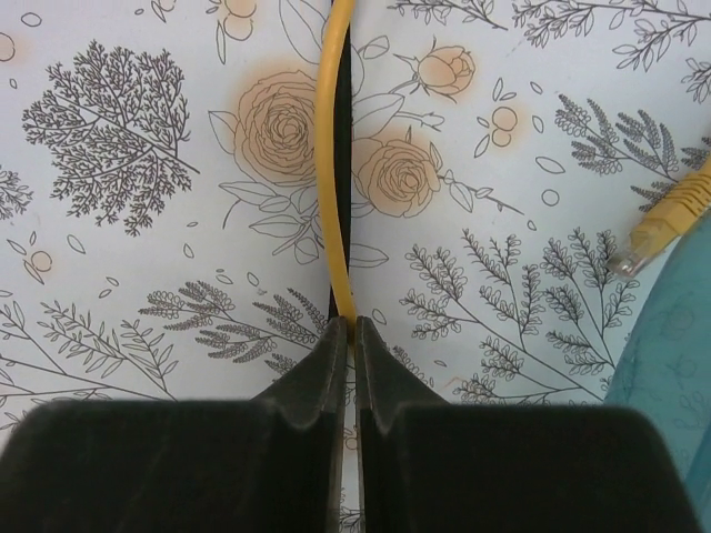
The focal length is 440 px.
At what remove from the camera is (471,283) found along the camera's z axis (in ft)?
0.52

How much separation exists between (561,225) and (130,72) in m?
0.16

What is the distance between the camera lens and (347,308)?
150mm

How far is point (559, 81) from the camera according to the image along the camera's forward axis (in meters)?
0.15

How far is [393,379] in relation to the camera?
0.09 m

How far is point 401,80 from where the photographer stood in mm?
148

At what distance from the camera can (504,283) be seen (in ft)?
0.52

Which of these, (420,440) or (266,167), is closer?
(420,440)

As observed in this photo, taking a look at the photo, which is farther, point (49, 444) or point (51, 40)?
point (51, 40)

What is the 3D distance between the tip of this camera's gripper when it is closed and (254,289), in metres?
0.04

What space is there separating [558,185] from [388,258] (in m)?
0.07

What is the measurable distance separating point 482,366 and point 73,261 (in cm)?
15.4

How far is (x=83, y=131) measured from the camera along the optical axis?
0.15 metres

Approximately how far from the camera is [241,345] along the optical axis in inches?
6.32

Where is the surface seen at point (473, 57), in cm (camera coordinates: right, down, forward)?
(4.0, -7.3, 14.8)

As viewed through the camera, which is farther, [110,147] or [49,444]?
[110,147]

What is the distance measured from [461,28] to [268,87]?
0.224 ft

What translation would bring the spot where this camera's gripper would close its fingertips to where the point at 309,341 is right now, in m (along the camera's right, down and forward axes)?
(-0.016, 0.007, 0.012)

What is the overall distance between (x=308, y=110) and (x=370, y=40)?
0.03 meters

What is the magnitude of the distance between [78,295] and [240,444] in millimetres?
154

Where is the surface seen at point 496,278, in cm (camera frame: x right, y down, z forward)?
(5.1, 0.2, 15.9)

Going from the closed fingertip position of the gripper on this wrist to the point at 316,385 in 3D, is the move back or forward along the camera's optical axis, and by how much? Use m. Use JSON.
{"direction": "back", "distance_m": 0.063}

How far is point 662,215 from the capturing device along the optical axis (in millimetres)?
150

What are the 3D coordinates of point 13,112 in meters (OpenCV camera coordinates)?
(-0.116, -0.054, 0.147)

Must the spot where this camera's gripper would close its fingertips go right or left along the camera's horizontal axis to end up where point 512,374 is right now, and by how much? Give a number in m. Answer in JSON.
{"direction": "right", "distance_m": 0.061}
